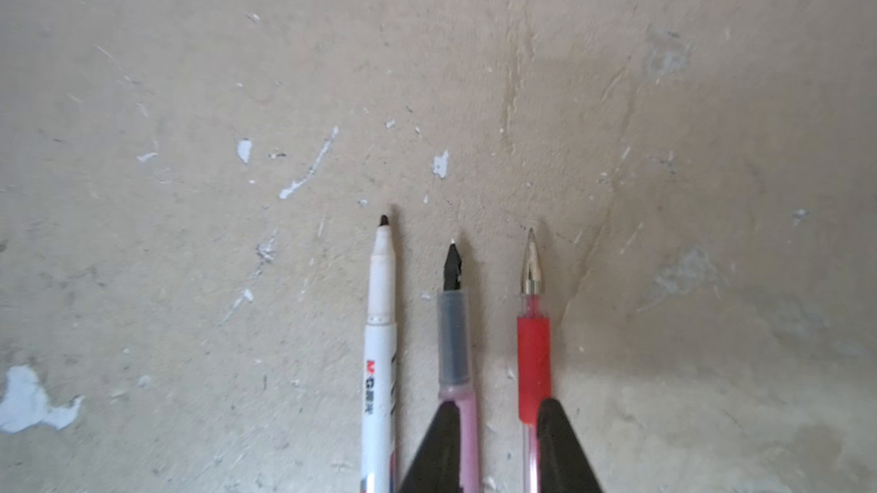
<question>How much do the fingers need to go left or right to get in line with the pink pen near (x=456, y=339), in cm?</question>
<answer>Left 1.2 cm</answer>
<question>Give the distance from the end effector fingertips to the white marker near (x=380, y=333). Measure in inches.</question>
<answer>2.1 in</answer>
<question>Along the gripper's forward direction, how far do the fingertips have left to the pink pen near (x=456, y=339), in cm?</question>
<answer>3.5 cm</answer>
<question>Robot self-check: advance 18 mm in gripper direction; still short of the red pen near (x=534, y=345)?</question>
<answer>Yes</answer>
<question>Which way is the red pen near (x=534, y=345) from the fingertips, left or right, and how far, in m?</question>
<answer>Right 0.012 m</answer>
